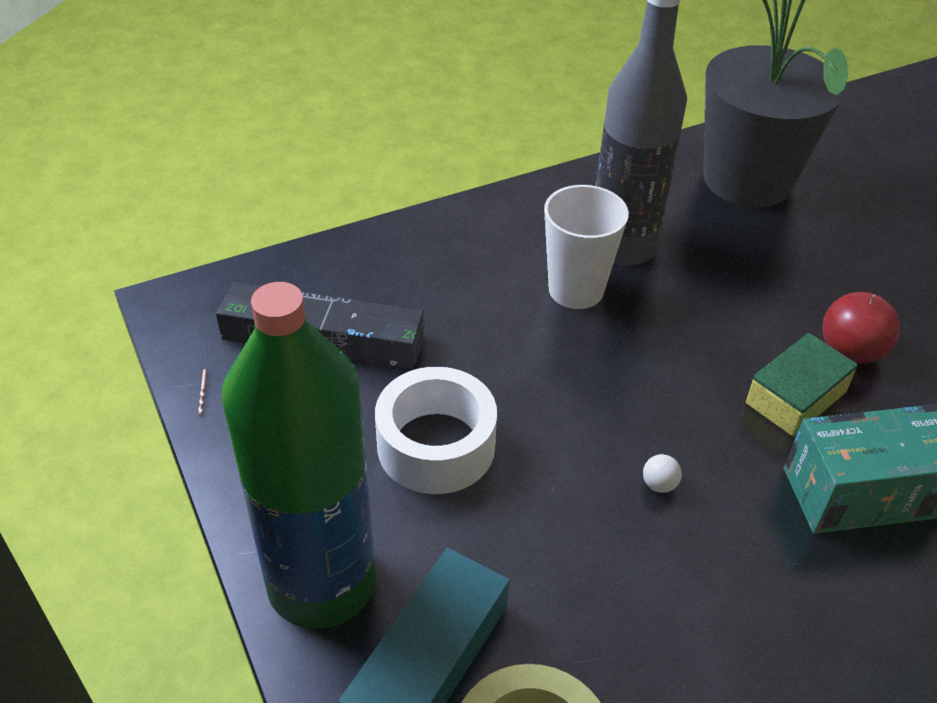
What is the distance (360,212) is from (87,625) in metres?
1.23

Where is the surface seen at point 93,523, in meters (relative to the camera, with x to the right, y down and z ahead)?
(-0.713, 0.326, 1.968)

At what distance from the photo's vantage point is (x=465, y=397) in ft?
3.04

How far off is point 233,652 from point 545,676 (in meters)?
1.17

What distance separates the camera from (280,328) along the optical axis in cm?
60.7

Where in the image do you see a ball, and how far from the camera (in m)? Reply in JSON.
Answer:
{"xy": [662, 473], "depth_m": 0.878}

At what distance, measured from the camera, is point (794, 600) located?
830 mm

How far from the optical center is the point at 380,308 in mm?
999

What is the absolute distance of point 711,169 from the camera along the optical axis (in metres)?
1.18

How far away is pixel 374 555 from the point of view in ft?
2.79

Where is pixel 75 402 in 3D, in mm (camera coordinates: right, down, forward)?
(-826, 107, 2175)

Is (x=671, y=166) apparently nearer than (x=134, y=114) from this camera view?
Yes

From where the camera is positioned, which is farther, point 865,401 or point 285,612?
point 865,401

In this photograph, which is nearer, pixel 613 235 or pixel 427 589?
pixel 427 589

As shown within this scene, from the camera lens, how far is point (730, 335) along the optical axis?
1.03 m

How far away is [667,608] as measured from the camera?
823mm

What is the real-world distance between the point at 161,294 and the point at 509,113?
2033 mm

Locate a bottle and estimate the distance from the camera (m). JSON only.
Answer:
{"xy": [302, 463], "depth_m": 0.654}

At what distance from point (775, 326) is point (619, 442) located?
23.0cm
